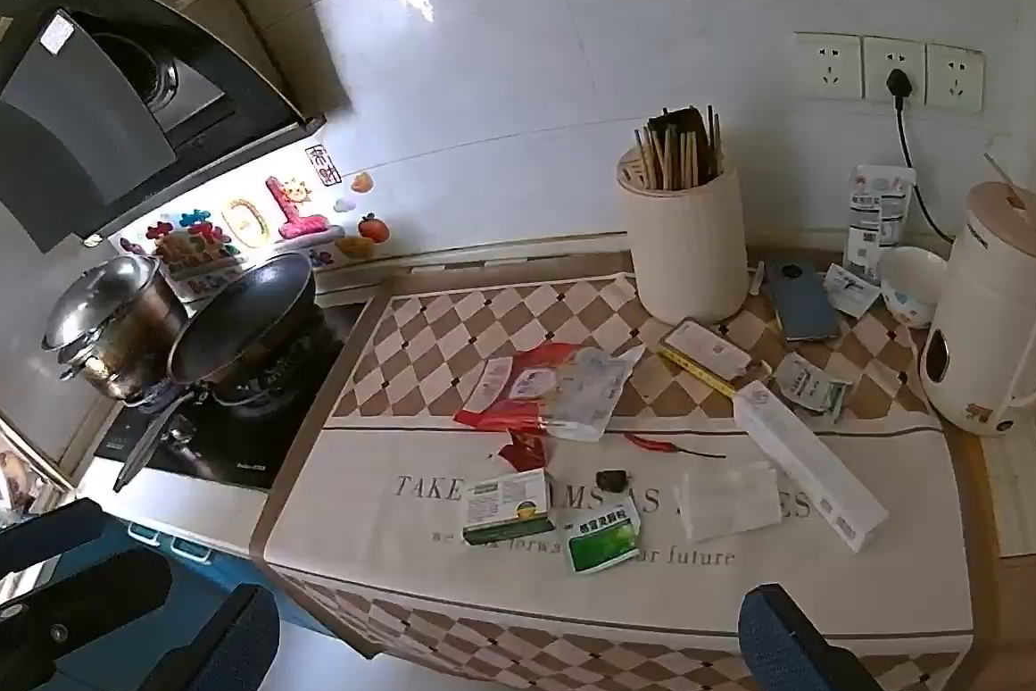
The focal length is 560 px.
Picture-wise, is the long white toothpaste box at pixel (773, 426) up or down from the green packet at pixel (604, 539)? Answer in JSON.
=> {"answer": "up"}
Which way, right or left, should the long white toothpaste box at pixel (773, 426) be shifted to be centred horizontally in the image? Answer in JSON.
=> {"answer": "left"}
Which way must the long white toothpaste box at pixel (773, 426) move to reach the green packet, left or right? Answer in JSON.
=> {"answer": "left"}
For grasp planning: is the width of the green packet more than 100 mm? Answer in JSON.
=> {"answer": false}
